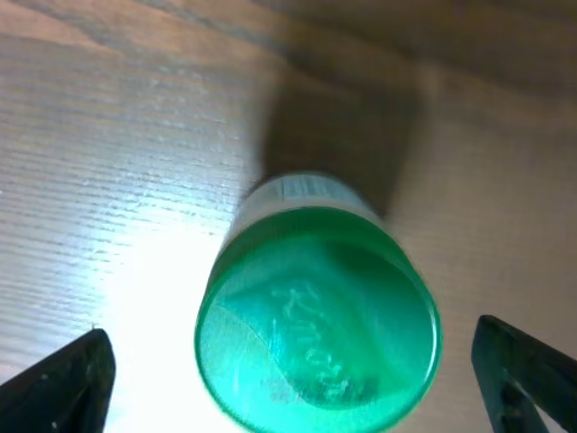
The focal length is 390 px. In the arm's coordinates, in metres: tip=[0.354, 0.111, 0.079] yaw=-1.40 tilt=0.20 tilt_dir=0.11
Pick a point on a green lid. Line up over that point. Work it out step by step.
Green lid: at (317, 342)
Where the gripper would land: (282, 353)
Error right in the picture ≈ 0.009 m
Error up in the picture ≈ 0.003 m
Picture right, in the arm's axes = (cos(yaw), sin(yaw)) = (cos(-1.40), sin(-1.40)) = (0.170, -0.985)
Picture up, in the arm's axes = (-sin(yaw), cos(yaw)) = (0.985, 0.170)
Move = error right · picture right + error up · picture up = 0.009 · (0.170, -0.985) + 0.003 · (0.985, 0.170) = (0.004, -0.008) m
Target = tip + move = (0.354, 0.111) + (0.004, -0.008) = (0.358, 0.103) m
Distance to move = √(0.004² + (-0.008)²) = 0.009 m
Lined up before the move (within 0.02 m)? 0.009 < 0.02, so yes
